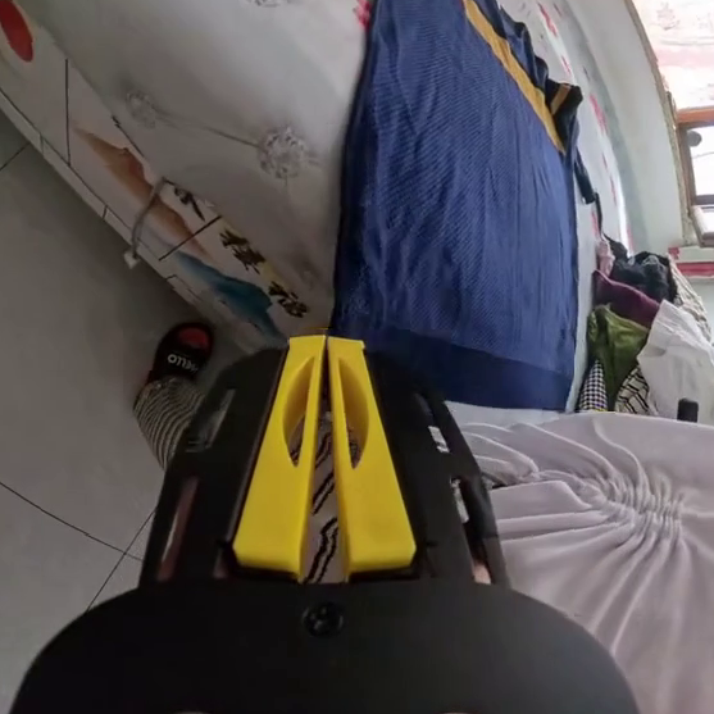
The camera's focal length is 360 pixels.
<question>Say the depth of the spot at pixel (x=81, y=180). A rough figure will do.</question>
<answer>The distance from the camera to the spot at pixel (x=81, y=180) comes out to 42 cm.</answer>
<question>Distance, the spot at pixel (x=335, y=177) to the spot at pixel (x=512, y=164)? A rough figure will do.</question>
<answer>The vector from the spot at pixel (x=335, y=177) to the spot at pixel (x=512, y=164) has a length of 31 cm.</answer>
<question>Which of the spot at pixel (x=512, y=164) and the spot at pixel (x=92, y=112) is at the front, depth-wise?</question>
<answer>Of the spot at pixel (x=512, y=164) and the spot at pixel (x=92, y=112), the one in front from the camera's view is the spot at pixel (x=92, y=112).</answer>
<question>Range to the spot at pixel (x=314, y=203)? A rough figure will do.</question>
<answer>From the viewpoint of this photo, the spot at pixel (x=314, y=203) is 23 cm away.</answer>
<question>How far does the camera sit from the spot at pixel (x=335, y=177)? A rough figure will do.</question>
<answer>The depth of the spot at pixel (x=335, y=177) is 22 cm.</answer>
